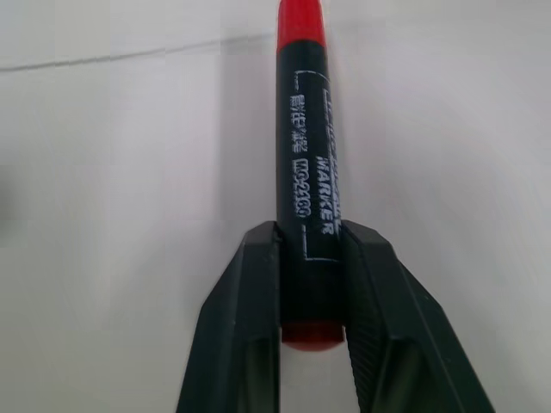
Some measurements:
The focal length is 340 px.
- How far is the red marker @ 306,172 away from point 368,165 (millimetres)?
- 35 millimeters
- For this photo, is point 312,246 or point 299,29 closer to the camera?
- Point 312,246
- Could you estimate how far point 353,305 is from the camera (millimetres)?
- 73 millimeters
- Please tell me the depth of point 429,220 as seen from the camera. Answer in millimetres.
- 107 millimeters
- In this image, is the red marker @ 306,172 over 70 millimeters away from the camera? Return a boolean.
- True
